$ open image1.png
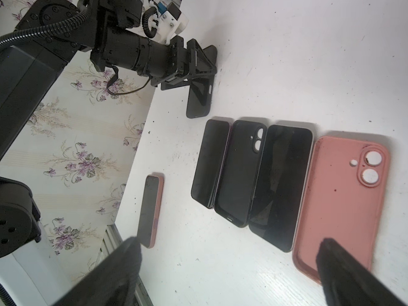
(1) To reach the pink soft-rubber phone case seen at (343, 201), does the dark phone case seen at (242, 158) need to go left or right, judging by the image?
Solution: right
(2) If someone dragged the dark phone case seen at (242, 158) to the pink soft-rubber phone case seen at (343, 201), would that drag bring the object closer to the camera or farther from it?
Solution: closer
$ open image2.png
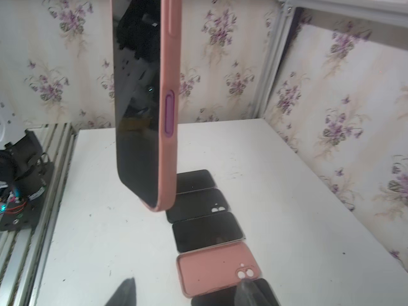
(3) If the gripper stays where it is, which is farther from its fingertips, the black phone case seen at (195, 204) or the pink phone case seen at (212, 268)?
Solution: the black phone case
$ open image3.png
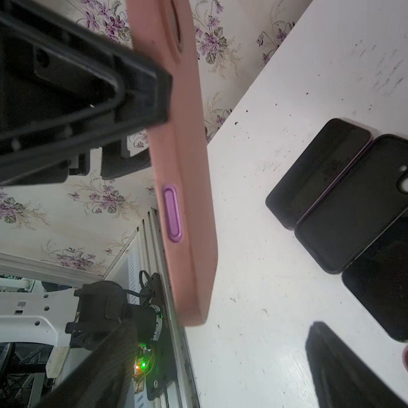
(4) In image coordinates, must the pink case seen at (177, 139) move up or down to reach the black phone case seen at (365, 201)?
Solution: down
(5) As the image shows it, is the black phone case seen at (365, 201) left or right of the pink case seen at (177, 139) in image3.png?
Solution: right
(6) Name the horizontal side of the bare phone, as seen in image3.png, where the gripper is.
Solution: left
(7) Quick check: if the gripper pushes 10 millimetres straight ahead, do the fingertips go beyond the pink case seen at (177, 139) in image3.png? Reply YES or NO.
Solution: NO
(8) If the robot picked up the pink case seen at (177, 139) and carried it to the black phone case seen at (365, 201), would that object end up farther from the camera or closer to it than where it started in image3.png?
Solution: farther
